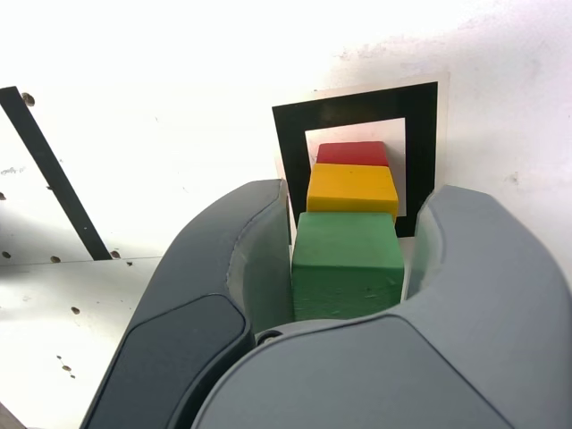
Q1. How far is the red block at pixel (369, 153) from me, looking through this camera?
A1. Roughly 0.210 metres from the viewpoint.

